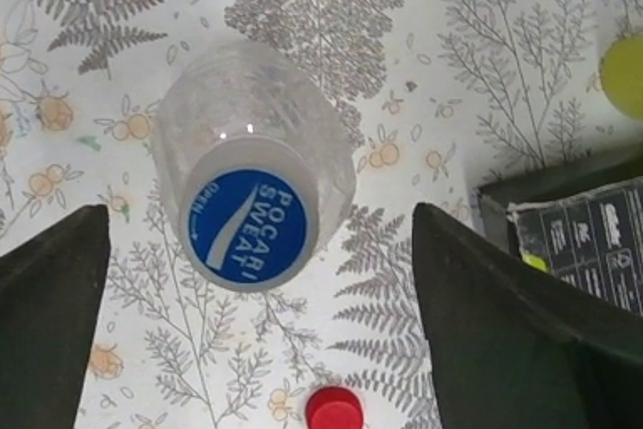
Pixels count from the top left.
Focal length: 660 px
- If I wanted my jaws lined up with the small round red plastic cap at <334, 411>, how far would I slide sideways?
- Approximately 0.039 m to the right.
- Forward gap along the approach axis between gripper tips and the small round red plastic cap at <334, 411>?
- 0.034 m from the fingertips.
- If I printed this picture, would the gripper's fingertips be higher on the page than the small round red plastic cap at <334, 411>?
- Yes.
